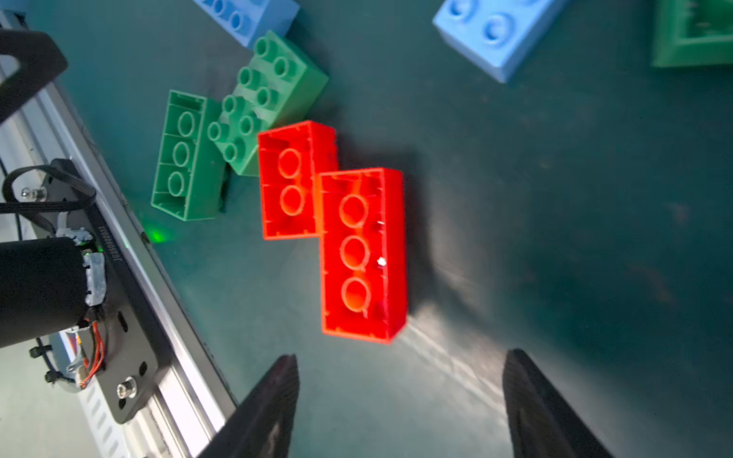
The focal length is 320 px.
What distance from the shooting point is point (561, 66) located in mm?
111

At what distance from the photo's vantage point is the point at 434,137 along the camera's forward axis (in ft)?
0.449

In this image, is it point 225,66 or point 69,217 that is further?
point 69,217

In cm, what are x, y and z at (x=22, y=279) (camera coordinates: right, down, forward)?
(-19.9, 2.6, 20.6)

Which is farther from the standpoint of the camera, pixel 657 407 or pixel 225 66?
pixel 225 66

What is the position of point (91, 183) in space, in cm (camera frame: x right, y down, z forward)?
(-20.8, -3.4, 25.7)

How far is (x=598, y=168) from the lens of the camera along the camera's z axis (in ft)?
0.358

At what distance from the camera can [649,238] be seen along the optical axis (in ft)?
0.343

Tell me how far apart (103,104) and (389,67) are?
9.74 inches

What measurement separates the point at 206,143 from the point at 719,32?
0.218 m

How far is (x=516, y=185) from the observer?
123 millimetres

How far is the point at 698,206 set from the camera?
9.7 centimetres

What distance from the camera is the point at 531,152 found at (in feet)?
0.391

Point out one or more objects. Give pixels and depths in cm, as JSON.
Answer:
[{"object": "green studded brick", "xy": [271, 96], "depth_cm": 15.1}, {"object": "lead red brick", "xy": [364, 254], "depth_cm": 13.7}]

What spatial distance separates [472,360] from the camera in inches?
5.42

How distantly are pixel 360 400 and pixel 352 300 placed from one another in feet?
0.189

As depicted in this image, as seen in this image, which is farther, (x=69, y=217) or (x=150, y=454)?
(x=69, y=217)

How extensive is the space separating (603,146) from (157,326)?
0.266 meters
